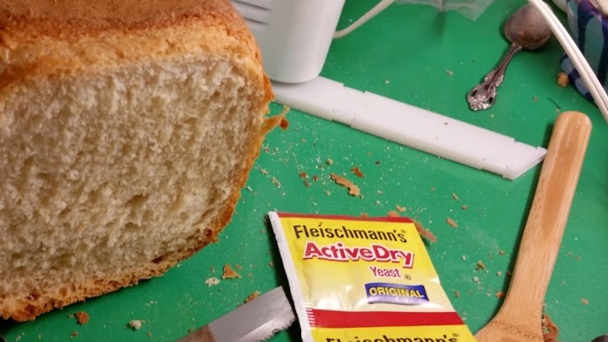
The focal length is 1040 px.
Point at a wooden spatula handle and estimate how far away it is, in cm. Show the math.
Pixel: (546, 221)
Endpoints: (516, 323), (578, 112)
Size in the image = sqrt((578 - 516)^2 + (323 - 112)^2) = 220 px
True size ≈ 11.8 cm
Distance from the camera = focal length * true size / size in the image = 1040 * 11.8 / 220 = 55.8 cm
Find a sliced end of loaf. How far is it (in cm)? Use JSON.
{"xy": [93, 180], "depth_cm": 43.3}
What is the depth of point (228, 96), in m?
0.434
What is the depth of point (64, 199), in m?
0.433
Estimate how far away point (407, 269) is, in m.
0.513
